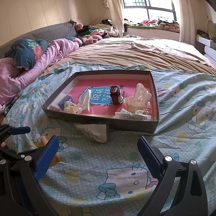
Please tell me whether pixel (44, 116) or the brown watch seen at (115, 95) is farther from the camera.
Pixel (44, 116)
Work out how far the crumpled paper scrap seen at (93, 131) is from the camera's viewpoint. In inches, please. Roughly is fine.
Approx. 8 inches
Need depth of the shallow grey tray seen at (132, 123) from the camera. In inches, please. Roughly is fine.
Approx. 7 inches
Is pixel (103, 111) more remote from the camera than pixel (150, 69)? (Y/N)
N
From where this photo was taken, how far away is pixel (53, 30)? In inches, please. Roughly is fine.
Approx. 49 inches
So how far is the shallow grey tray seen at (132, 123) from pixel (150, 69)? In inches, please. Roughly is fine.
Approx. 13 inches
